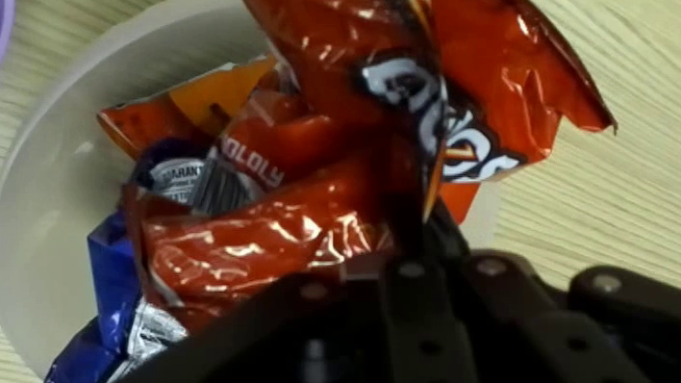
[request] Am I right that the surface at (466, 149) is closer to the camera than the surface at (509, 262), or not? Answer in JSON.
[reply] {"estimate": false}
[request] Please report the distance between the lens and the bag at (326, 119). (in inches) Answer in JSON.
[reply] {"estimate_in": 6.0}
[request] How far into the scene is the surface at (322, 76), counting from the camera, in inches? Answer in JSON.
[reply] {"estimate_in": 5.8}
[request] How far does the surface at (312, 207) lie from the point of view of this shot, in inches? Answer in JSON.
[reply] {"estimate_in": 5.8}
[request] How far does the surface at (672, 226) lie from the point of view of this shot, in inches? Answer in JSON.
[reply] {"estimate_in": 18.6}
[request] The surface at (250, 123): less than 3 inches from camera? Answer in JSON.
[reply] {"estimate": false}
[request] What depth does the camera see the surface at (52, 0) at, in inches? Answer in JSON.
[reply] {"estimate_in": 10.9}
